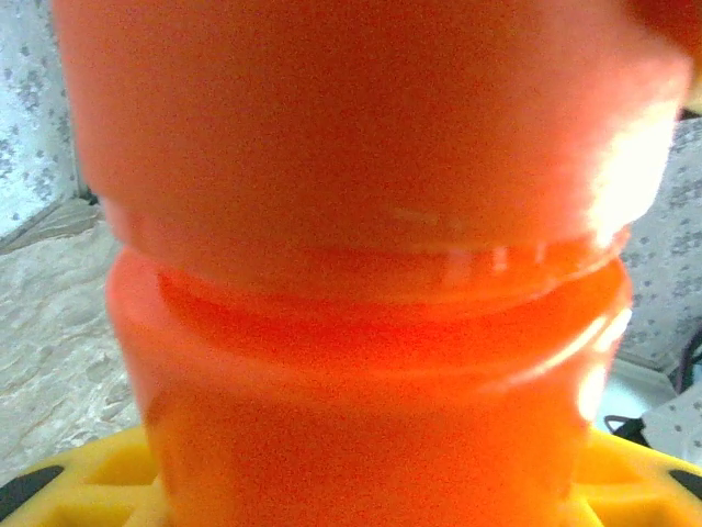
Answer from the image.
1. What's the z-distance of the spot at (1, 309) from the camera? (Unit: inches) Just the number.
18
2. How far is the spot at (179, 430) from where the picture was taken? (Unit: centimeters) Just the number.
5
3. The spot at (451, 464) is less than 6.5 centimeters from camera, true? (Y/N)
Y
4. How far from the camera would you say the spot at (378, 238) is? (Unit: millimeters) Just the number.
47
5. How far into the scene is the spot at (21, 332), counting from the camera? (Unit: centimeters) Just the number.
45
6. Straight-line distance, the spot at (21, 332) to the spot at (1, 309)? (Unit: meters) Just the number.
0.04
